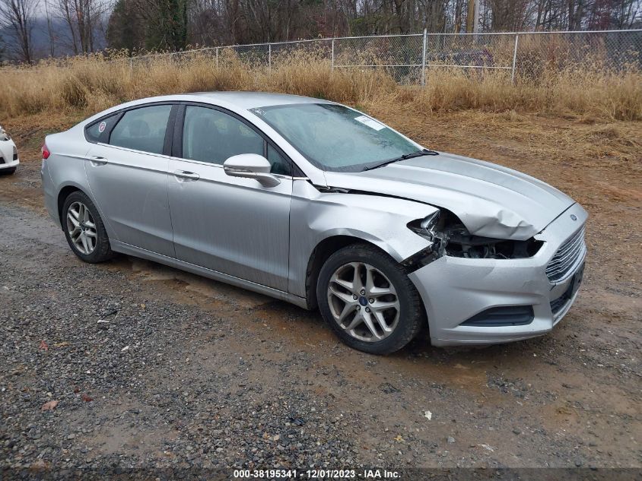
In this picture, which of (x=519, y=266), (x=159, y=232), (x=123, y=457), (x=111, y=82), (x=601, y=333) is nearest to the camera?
(x=123, y=457)

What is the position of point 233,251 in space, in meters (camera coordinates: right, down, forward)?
(-0.64, 0.08, 4.11)

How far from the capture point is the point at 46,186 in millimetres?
5486

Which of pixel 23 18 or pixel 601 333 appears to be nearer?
pixel 601 333

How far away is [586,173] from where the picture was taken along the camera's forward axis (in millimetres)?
8081

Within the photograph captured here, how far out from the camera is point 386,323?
346cm

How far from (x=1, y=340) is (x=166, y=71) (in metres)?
13.0

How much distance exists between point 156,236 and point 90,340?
3.56 ft

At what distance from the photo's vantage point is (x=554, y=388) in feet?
10.5

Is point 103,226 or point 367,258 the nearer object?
point 367,258

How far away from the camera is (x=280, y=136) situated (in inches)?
154

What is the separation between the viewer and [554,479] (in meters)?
2.49

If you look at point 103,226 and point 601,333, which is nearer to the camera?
point 601,333

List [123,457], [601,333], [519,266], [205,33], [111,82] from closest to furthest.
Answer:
[123,457] < [519,266] < [601,333] < [111,82] < [205,33]

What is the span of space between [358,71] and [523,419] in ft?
38.4

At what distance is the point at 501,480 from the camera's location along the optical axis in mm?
2489

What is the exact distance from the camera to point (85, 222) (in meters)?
5.21

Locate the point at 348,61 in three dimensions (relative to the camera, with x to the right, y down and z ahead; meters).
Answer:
(0.70, -4.50, 14.06)

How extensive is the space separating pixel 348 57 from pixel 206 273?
11.0m

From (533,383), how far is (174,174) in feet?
9.64

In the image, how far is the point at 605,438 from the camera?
276 cm

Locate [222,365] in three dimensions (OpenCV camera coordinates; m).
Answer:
(-0.61, 0.77, 3.48)

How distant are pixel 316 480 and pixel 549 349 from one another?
6.26ft
